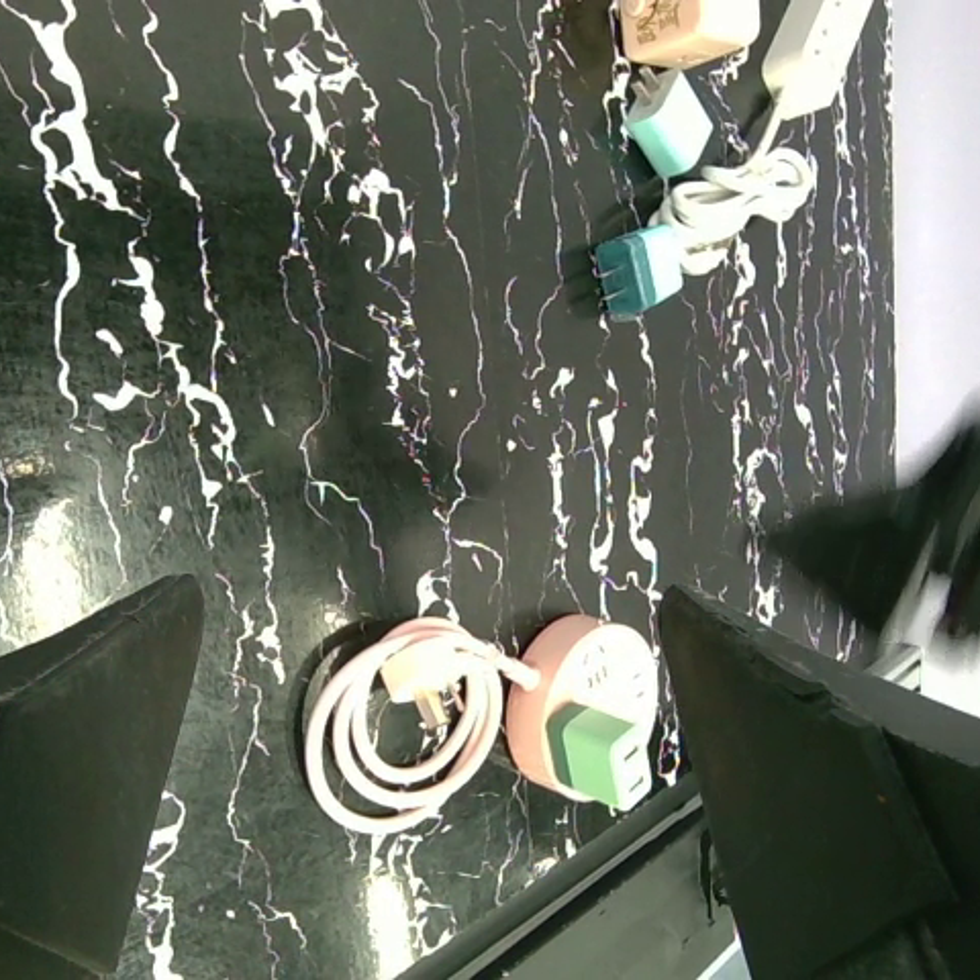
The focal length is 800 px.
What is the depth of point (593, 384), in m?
0.465
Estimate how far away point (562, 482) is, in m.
0.454
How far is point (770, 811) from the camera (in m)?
0.102
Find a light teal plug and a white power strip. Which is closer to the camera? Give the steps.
Light teal plug: pixel (599, 750), depth ≈ 38.9 cm
White power strip: pixel (817, 39), depth ≈ 54.5 cm
Compare the depths: 38.9 < 54.5
Closer: light teal plug
